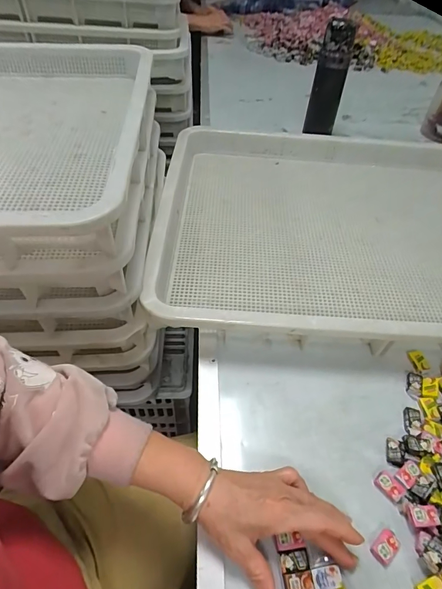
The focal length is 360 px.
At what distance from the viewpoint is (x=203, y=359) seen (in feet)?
1.520

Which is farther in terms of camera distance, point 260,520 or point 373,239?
point 373,239

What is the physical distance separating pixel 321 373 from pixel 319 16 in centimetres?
166.4

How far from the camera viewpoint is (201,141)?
2.411 feet

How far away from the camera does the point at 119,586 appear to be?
0.376 m

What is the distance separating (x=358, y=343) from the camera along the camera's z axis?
494mm

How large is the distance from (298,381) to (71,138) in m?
0.444

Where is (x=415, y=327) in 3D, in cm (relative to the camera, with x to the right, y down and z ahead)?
(23.0, 3.9, 42.9)

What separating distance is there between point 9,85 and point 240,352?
0.596 metres

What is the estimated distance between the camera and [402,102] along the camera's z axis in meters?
1.070

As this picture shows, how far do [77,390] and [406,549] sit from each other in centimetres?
33.7

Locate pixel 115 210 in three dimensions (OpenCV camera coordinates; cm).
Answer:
(-9.8, -7.9, 33.8)

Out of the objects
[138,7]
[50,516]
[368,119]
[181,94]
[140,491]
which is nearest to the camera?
[50,516]

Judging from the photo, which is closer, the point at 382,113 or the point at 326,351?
the point at 326,351

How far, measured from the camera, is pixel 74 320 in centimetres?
46.7

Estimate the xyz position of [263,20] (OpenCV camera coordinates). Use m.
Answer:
(0.193, -1.250, 1.639)

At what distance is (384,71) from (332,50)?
0.669 m

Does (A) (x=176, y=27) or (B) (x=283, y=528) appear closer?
(B) (x=283, y=528)

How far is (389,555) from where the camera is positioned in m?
0.332

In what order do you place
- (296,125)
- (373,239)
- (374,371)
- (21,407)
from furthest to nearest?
1. (296,125)
2. (373,239)
3. (374,371)
4. (21,407)

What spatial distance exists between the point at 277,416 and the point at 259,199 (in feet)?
1.476

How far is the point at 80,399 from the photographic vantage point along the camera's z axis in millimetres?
312

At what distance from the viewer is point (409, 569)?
331 millimetres
